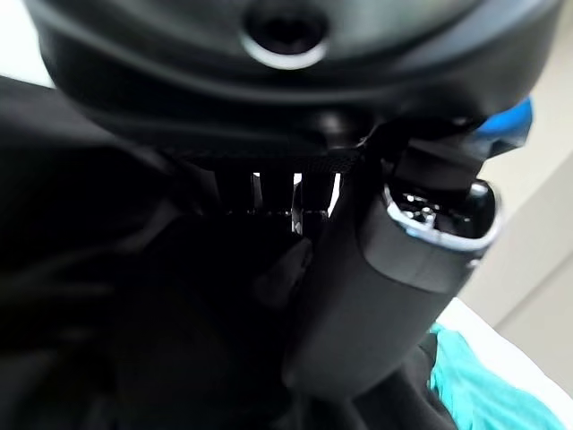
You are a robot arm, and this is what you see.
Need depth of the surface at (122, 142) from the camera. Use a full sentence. The distance from the camera to the surface at (122, 142) comes out to 15 cm.
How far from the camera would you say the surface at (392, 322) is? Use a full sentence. The z-distance from the camera to the surface at (392, 322) is 7 cm.
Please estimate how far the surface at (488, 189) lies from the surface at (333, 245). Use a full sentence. The surface at (488, 189) and the surface at (333, 245) are 4 cm apart.
